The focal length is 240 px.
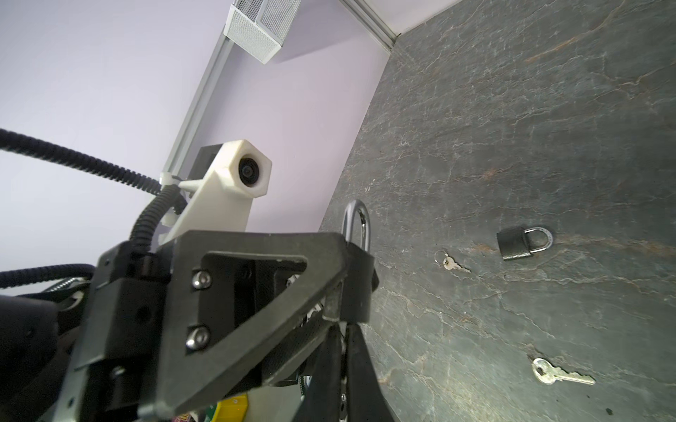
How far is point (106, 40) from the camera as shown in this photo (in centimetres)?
46.7

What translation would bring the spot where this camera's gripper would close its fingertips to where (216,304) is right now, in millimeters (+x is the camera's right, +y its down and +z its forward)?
(-53, -10, 7)

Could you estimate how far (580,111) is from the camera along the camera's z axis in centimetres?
27.4

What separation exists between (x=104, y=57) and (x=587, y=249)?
815 millimetres

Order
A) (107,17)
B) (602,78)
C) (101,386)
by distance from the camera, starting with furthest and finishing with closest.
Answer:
(107,17) → (602,78) → (101,386)

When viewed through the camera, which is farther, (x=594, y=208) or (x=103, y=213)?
(x=103, y=213)

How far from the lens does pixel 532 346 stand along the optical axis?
24.0 centimetres

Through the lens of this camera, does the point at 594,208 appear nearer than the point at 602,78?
Yes

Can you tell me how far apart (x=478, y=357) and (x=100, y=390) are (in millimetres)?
326

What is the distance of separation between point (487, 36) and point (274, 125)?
493 millimetres

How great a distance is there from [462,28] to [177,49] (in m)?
0.607

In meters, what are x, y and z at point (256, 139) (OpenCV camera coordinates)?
(-0.223, -0.156, 0.617)

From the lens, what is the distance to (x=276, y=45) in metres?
0.474

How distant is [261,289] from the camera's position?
0.144 metres

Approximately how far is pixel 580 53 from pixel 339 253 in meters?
0.409

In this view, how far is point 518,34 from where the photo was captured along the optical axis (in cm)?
37.4

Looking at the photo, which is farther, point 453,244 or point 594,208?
point 453,244

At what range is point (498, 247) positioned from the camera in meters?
0.296

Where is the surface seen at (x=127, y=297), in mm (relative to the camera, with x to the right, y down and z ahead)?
(-84, 35, 93)

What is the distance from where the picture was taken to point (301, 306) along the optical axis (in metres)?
0.086

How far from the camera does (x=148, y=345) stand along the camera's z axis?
0.303 ft

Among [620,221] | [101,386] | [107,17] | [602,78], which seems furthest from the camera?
[107,17]

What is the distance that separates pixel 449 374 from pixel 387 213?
26.1 cm

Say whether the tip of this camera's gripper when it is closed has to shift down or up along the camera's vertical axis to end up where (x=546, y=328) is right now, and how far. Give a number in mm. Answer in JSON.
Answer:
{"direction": "down", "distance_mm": 67}

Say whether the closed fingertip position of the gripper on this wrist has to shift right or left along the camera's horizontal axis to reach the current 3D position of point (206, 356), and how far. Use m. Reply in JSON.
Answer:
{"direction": "left", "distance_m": 0.048}

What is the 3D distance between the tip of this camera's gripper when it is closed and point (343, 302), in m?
0.017

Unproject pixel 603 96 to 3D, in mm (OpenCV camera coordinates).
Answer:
(289, -110, 261)
